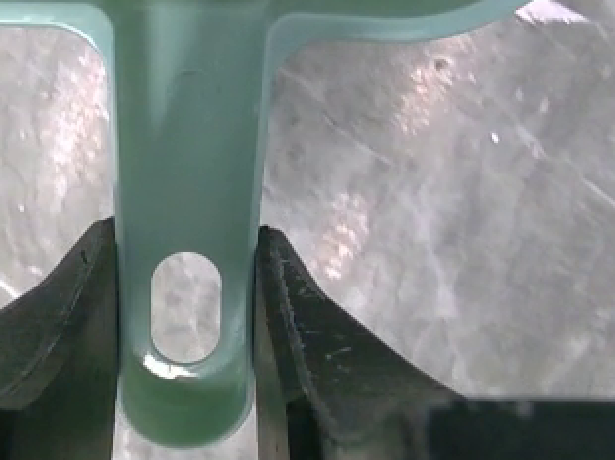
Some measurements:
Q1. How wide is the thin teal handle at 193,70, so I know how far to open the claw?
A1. About 24 millimeters

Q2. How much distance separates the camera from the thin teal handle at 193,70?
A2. About 127 millimeters

